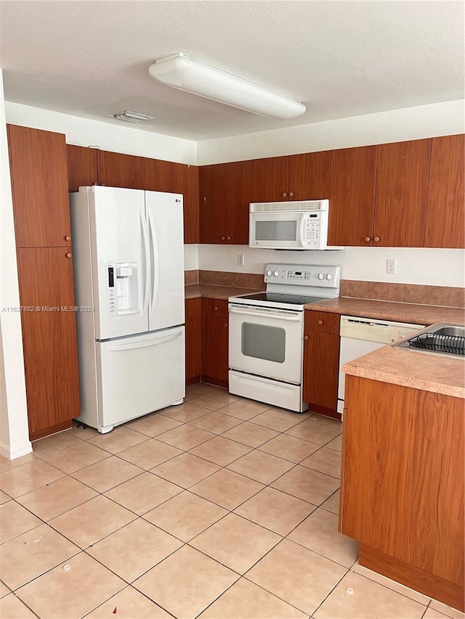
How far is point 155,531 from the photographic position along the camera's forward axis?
233 cm

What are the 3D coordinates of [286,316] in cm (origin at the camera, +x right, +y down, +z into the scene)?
(43, 6, 372)

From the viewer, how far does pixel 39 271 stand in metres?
3.13

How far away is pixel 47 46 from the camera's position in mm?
2445

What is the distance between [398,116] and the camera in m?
3.65

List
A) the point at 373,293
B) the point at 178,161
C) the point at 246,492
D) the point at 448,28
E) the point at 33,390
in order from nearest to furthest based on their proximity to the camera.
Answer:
1. the point at 448,28
2. the point at 246,492
3. the point at 33,390
4. the point at 373,293
5. the point at 178,161

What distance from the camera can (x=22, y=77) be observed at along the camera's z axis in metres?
2.92

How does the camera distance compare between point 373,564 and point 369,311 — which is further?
point 369,311

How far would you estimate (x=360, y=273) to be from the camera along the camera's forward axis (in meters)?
3.96

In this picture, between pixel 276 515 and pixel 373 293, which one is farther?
pixel 373 293

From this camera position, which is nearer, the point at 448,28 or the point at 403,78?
the point at 448,28

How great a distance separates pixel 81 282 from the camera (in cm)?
341

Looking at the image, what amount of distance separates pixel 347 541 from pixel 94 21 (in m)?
2.71

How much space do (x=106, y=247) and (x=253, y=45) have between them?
63.8 inches

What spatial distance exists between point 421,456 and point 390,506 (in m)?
0.27

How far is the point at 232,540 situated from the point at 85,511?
820mm

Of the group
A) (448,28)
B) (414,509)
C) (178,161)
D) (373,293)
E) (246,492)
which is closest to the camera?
(414,509)

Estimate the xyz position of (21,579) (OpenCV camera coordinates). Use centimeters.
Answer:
(-91, 116, 202)

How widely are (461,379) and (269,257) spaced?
2920 millimetres

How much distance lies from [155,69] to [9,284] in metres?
1.57

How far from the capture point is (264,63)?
2656 mm

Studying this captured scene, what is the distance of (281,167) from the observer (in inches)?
157

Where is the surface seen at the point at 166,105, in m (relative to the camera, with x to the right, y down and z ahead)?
(-0.50, -1.54, 3.54)
